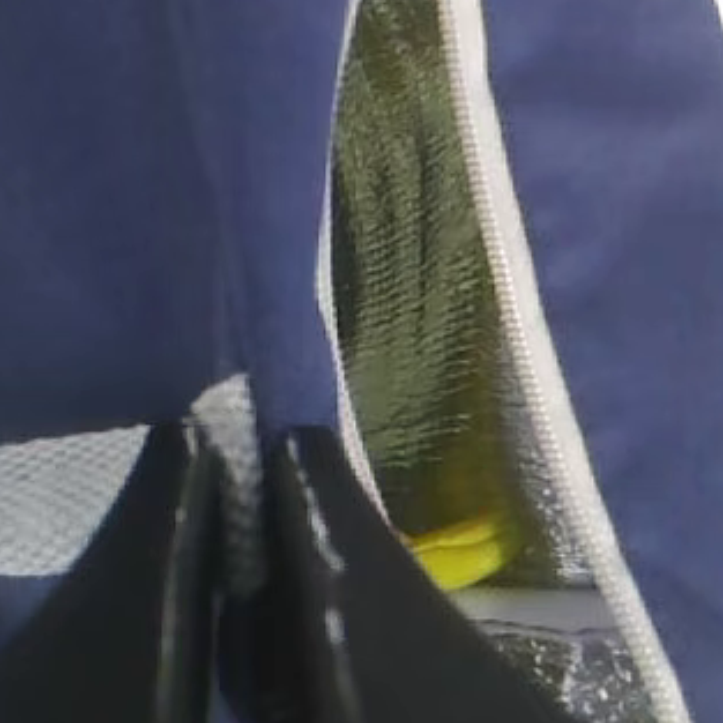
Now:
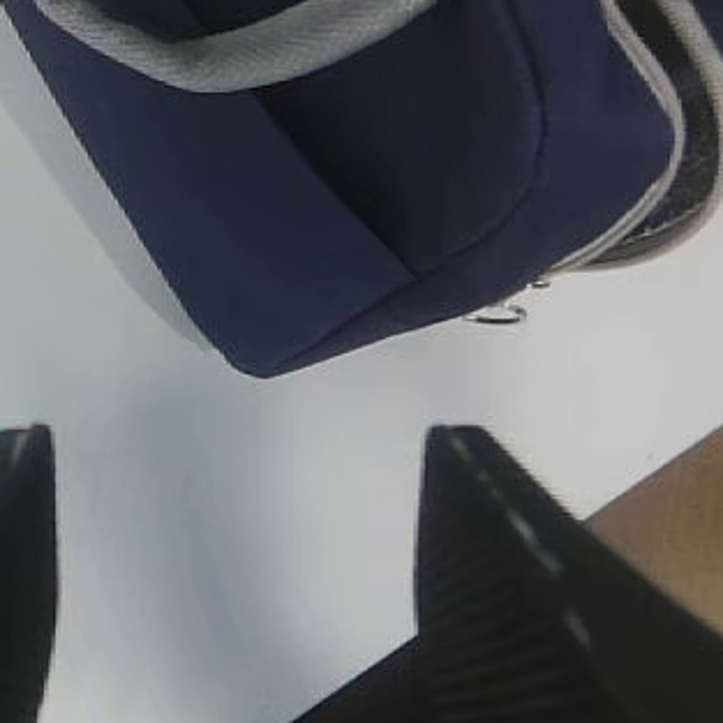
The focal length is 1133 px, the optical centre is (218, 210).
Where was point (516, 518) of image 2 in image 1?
on the gripper
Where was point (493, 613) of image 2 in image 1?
on the gripper
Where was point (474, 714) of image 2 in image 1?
on the gripper
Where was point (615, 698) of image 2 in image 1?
on the gripper
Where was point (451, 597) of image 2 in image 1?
on the gripper
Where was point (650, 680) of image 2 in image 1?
on the gripper
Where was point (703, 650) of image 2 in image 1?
on the gripper
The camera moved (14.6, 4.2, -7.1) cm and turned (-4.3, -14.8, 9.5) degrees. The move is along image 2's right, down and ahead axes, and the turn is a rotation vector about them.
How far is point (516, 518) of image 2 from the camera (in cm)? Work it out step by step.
In image 1: it moves with the camera, so can't triangulate
Estimated depth ≈ 9.4 cm
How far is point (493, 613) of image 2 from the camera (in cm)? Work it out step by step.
In image 1: it moves with the camera, so can't triangulate
Estimated depth ≈ 9.3 cm
